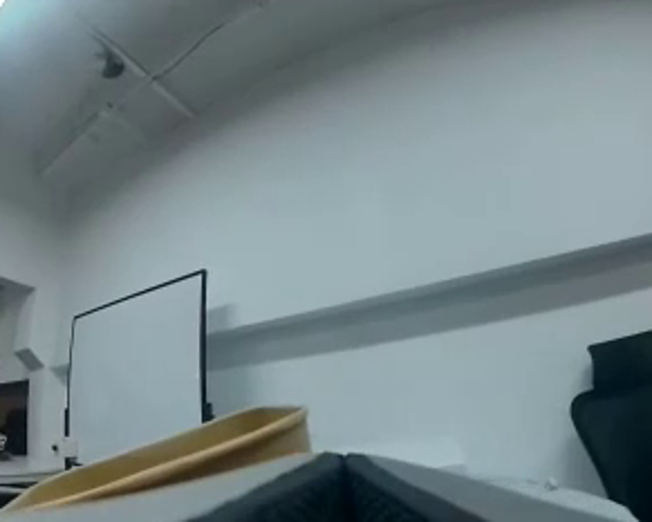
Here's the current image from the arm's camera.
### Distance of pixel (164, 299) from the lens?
approx. 1.50 metres

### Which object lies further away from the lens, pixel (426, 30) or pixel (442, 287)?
pixel (426, 30)

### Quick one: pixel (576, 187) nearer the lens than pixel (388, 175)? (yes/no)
yes

